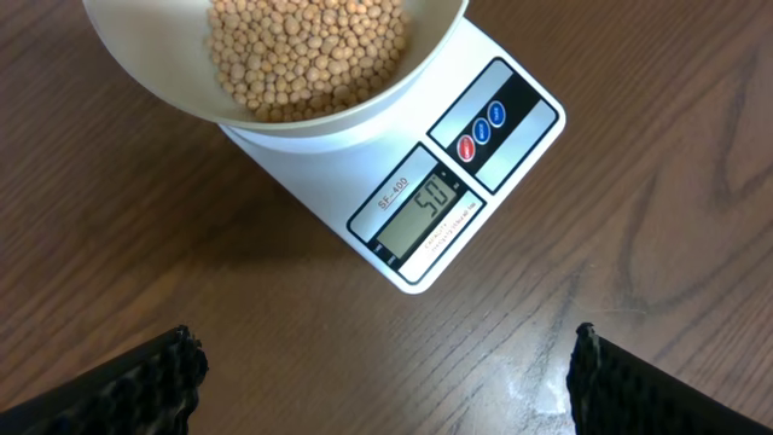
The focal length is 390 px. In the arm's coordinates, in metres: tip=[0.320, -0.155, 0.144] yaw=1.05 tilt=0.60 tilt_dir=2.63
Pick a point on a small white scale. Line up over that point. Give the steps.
Small white scale: pixel (320, 170)
Spot straight below the gripper: (389, 305)
Error right in the picture ≈ -0.042 m
Error up in the picture ≈ 0.081 m
Picture right, in the arm's axes = (cos(yaw), sin(yaw)) = (cos(1.05), sin(1.05)) = (0.498, 0.867)
Picture up, in the arm's axes = (-sin(yaw), cos(yaw)) = (-0.867, 0.498)
Move = error right × picture right + error up × picture up = -0.042 × (0.498, 0.867) + 0.081 × (-0.867, 0.498) = (-0.091, 0.004) m
Goal = tip + move = (0.320, -0.155) + (-0.091, 0.004) = (0.229, -0.151) m
Distance to move = √((-0.091)² + 0.004²) = 0.091 m
Lined up before the move (within 0.02 m)? 0.091 ≥ 0.02, so no
